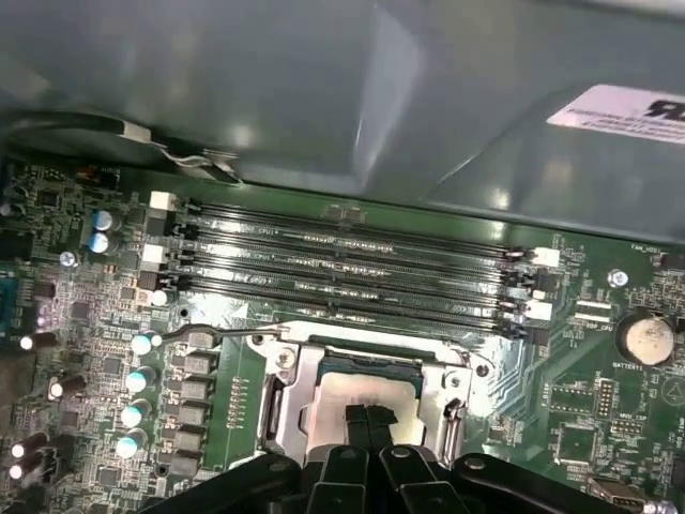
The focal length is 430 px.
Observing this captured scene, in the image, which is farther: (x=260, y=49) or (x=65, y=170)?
(x=65, y=170)

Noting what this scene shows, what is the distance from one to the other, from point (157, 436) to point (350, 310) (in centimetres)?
9.6

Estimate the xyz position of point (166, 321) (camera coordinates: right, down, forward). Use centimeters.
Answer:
(-7.2, 2.5, 17.6)

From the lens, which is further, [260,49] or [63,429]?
[63,429]

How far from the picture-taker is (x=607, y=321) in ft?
0.588

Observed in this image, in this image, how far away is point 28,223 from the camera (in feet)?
0.573

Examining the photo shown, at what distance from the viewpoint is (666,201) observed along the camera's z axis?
0.118 m

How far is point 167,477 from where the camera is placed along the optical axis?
0.176 m

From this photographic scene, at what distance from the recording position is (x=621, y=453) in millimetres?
179

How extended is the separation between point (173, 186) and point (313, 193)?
0.058m

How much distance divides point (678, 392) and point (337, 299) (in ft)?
0.496

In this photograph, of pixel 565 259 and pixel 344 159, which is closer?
pixel 344 159

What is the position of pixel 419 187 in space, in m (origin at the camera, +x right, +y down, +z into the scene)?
(0.027, -0.025, 0.146)

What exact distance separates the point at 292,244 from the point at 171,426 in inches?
3.58

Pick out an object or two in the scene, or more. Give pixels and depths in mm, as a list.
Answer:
- silvery cpu cover (292, 416): 170 mm
- thin metal locking lever (238, 332): 175 mm
- grey case wall (322, 96): 87 mm
- coin battery (648, 338): 173 mm

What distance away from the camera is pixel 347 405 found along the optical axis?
0.166 m

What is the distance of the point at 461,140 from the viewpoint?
0.094m

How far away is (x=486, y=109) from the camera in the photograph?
7.6 centimetres
